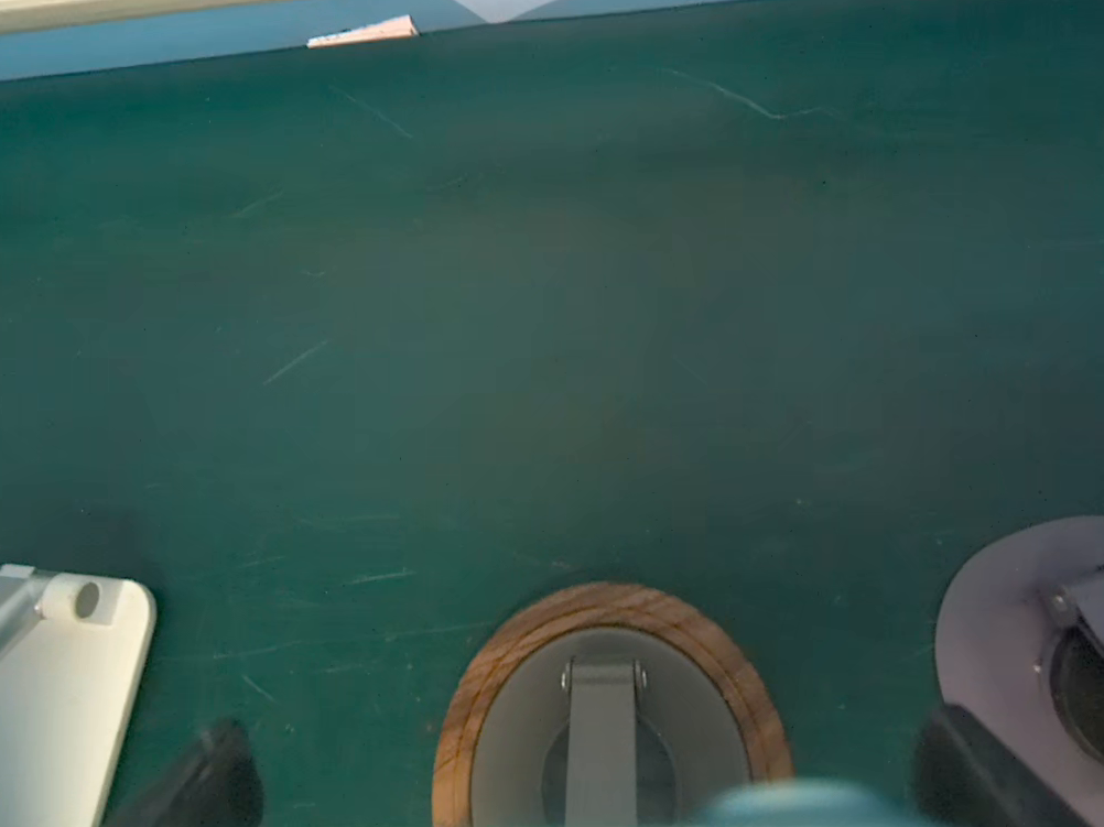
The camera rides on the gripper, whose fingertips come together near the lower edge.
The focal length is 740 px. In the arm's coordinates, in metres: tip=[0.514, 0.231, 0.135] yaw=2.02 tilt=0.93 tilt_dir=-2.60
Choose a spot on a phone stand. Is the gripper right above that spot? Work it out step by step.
Phone stand: at (609, 707)
Where the gripper would land: (563, 753)
Error right in the picture: about 0.000 m
Error up in the picture: about 0.005 m
Picture right, in the arm's axes = (cos(yaw), sin(yaw)) = (cos(2.02), sin(2.02)) = (-0.434, 0.901)
Picture up, in the arm's axes = (-sin(yaw), cos(yaw)) = (-0.901, -0.434)
Move = error right * picture right + error up * picture up = 0.000 * (-0.434, 0.901) + 0.005 * (-0.901, -0.434) = (-0.005, -0.002) m
Goal = tip + move = (0.514, 0.231) + (-0.005, -0.002) = (0.509, 0.229) m
Length of the move = sqrt((-0.005)^2 + (-0.002)^2) = 0.005 m
Lined up (within 0.02 m)? 0.005 < 0.02, so yes
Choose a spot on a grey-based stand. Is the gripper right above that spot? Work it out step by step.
Grey-based stand: at (998, 604)
Where the gripper would land: (563, 753)
Error right in the picture: about 0.105 m
Error up in the picture: about 0.028 m
Picture right, in the arm's axes = (cos(yaw), sin(yaw)) = (cos(2.02), sin(2.02)) = (-0.434, 0.901)
Picture up, in the arm's axes = (-sin(yaw), cos(yaw)) = (-0.901, -0.434)
Move = error right * picture right + error up * picture up = 0.105 * (-0.434, 0.901) + 0.028 * (-0.901, -0.434) = (-0.071, 0.082) m
Goal = tip + move = (0.514, 0.231) + (-0.071, 0.082) = (0.443, 0.313) m
Length of the move = sqrt((-0.071)^2 + 0.082^2) = 0.108 m
Lined up (within 0.02 m)? 0.108 >= 0.02, so no
